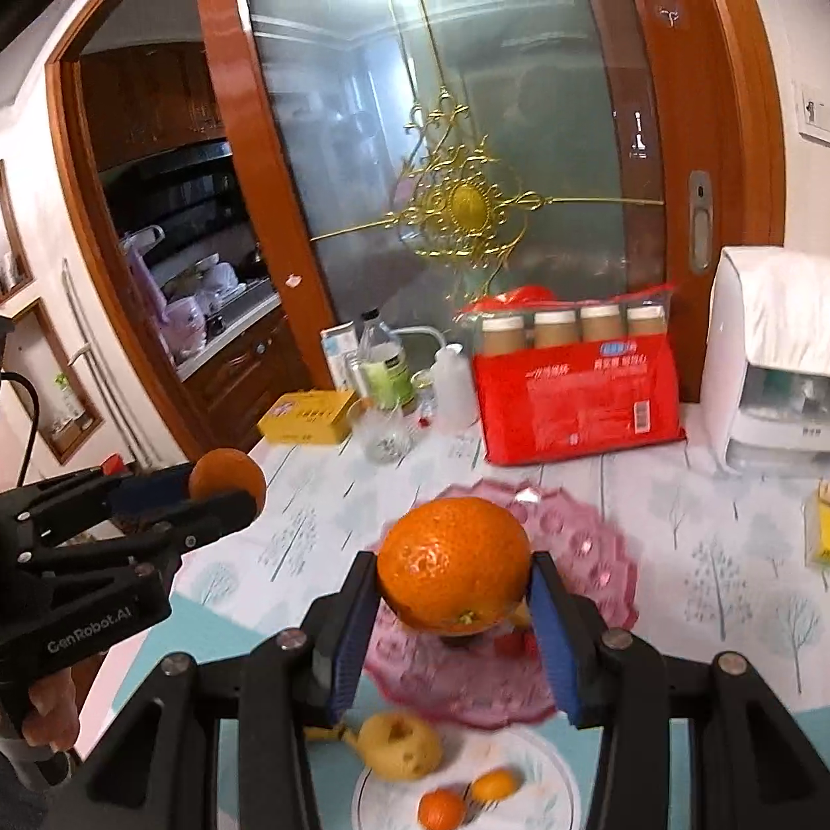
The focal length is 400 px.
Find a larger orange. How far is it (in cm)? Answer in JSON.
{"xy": [452, 562], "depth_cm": 10.0}
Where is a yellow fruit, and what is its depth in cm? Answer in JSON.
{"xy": [497, 783], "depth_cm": 25.1}
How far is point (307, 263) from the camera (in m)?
0.659
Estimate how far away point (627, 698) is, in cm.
5.8
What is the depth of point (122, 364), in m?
1.042
